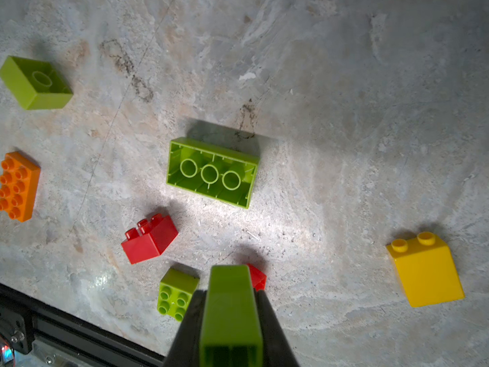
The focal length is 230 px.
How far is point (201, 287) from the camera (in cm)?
21.9
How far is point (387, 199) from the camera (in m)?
0.163
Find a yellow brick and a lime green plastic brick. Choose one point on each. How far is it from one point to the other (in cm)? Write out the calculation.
Yellow brick: at (427, 274), depth ≈ 15.3 cm
Lime green plastic brick: at (32, 80), depth ≈ 17.3 cm
Difference in the image plane ≈ 31.2 cm
Depth difference = 17.3 - 15.3 = 2.0 cm
Distance = √(difference in the image plane² + depth difference²) = √(31.2² + 2.0²) = 31.3 cm
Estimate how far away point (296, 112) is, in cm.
16.0
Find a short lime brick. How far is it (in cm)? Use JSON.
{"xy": [178, 285], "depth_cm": 20.5}
